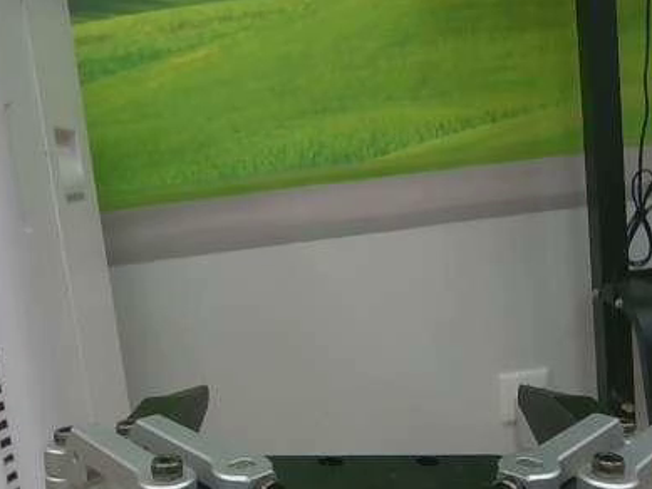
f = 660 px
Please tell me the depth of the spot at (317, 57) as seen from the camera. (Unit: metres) Approx. 1.008 m.
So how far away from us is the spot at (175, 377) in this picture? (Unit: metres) Approx. 1.060 m.
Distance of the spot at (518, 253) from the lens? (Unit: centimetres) Approx. 106.8 cm.
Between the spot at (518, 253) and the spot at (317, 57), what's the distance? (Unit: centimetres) Approx. 44.5 cm.
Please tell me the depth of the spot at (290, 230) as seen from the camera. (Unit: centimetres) Approx. 104.1 cm.
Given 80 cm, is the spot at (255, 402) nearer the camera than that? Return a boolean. False
